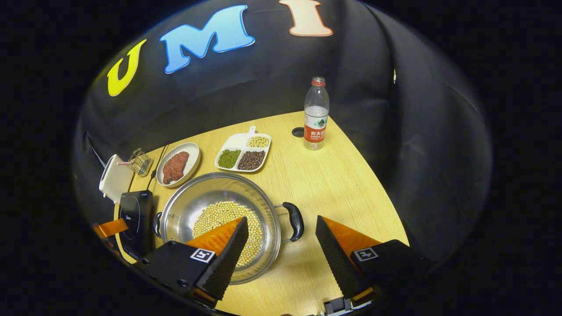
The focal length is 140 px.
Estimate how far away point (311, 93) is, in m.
0.292
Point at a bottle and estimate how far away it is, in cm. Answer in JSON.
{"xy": [317, 100], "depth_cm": 29.4}
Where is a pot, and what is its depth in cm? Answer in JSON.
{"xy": [217, 187], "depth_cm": 30.7}
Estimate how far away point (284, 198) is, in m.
0.309
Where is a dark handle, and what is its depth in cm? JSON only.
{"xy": [295, 217], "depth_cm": 22.3}
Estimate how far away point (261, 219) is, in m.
0.266
